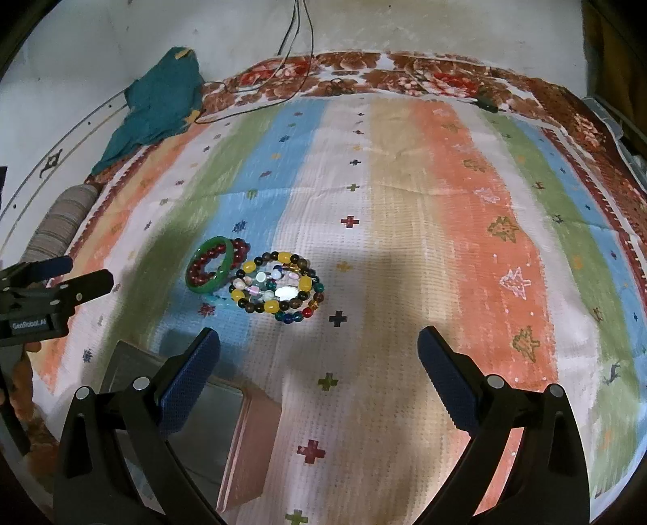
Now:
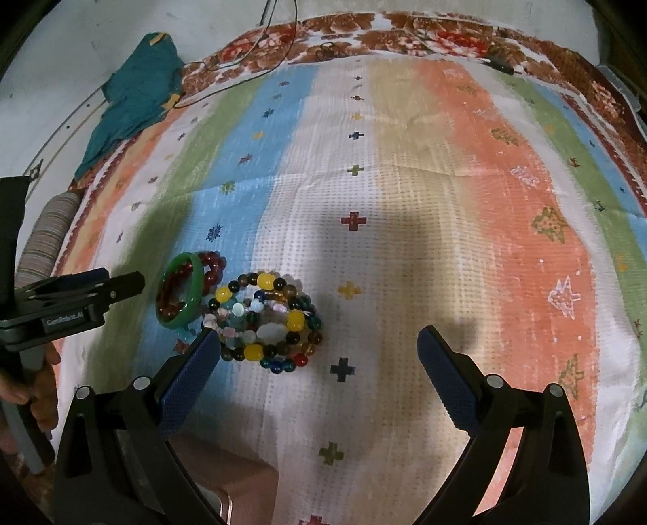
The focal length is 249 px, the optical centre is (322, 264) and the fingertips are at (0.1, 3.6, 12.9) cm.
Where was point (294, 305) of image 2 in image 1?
[305, 273]
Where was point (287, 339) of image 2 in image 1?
[298, 296]
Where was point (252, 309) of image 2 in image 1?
[272, 277]
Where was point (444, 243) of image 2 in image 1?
[414, 238]
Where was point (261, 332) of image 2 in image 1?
[278, 292]
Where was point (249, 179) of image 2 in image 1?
[270, 188]
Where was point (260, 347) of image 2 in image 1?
[276, 302]
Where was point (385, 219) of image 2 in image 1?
[372, 221]
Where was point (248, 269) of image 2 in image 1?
[269, 251]
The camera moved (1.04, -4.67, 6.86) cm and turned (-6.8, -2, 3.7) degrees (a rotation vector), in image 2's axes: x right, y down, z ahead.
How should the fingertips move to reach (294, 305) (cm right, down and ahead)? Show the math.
Same point in image 1: (305, 273)
Lens distortion: small
Without the rotation = (305, 273) rotated by (6.8, 2, -3.7) degrees = (313, 244)
Parallax in y = 244 - 305 = -61 px
Pixels from centre = 244 - 264 = -20 px
Depth = (focal length * move down - pixels from centre * move ahead) / parallax = (249 * (-4.67) - (-20) * 6.86) / (-61) = (-1162.83 - (-137.2)) / (-61) = -1025.63 / (-61) = 16.8 cm
Right of the camera = (x - centre x) * depth / focal length = (294 - 322) * 16.8 / 249 = -1.9 cm
Down from the camera = (y - centre y) * depth / focal length = (305 - 264) * 16.8 / 249 = 2.8 cm
Offset = (right, down, depth) - fingertips = (-1.9, 2.8, 16.8) - (0.1, 3.6, 12.9) = (-2.0, -0.8, 3.9) cm
Between the fingers? no
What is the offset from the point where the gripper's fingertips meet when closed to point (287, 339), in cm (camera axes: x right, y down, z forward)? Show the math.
Same point in image 1: (298, 296)
Lens distortion: small
Without the rotation = (298, 296) rotated by (6.8, 2, -3.7) degrees = (308, 267)
Parallax in y = 267 - 339 = -72 px
Pixels from centre = 267 - 264 = 3 px
Depth = (focal length * move down - pixels from centre * move ahead) / parallax = (249 * (-4.67) - 3 * 6.86) / (-72) = (-1162.83 - 20.58) / (-72) = -1183.41 / (-72) = 16.4 cm
Right of the camera: about -2.4 cm
Down from the camera: about 5.1 cm
Offset = (right, down, depth) - fingertips = (-2.4, 5.1, 16.4) - (0.1, 3.6, 12.9) = (-2.5, 1.5, 3.5) cm
Between the fingers? no
